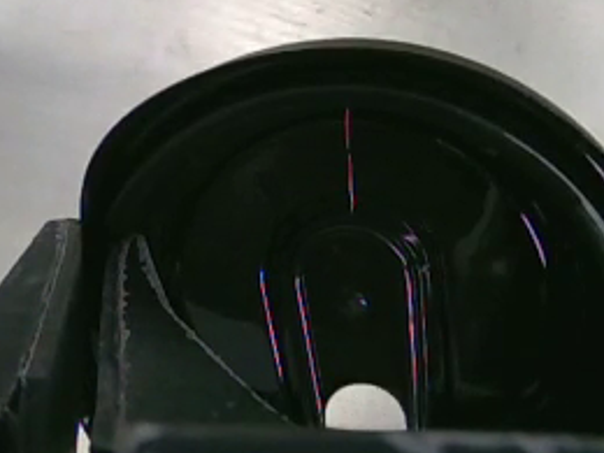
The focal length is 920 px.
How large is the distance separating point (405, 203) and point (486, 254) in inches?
0.55

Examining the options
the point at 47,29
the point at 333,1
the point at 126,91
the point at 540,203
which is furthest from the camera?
the point at 333,1

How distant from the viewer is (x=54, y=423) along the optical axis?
0.081 metres

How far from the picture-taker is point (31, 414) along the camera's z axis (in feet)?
0.249

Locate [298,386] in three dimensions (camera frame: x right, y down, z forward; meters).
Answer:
(-0.001, 0.025, 0.152)

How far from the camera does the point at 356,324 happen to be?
149 millimetres

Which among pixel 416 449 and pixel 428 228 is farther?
pixel 428 228

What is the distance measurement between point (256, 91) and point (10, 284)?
0.144ft

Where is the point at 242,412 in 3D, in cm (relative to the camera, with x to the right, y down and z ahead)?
(-0.5, 1.6, 8.0)

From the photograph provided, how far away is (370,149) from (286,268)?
0.024 m

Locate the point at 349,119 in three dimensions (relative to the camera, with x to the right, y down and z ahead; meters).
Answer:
(0.007, -0.016, 0.138)

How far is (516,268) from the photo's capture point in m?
0.144

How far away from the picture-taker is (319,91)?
0.422 ft

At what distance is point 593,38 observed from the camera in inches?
16.56

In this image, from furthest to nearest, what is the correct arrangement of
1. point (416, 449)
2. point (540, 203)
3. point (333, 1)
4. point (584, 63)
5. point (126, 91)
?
point (584, 63) > point (333, 1) > point (126, 91) > point (540, 203) > point (416, 449)

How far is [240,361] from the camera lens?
151 mm

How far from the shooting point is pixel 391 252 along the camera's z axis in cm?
14.4

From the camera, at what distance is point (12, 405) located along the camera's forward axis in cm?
7.6

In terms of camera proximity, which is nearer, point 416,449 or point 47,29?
point 416,449

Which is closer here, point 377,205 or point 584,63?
point 377,205

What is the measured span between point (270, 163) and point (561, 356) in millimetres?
51

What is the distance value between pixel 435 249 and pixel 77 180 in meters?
0.180

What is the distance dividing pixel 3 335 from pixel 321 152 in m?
0.062
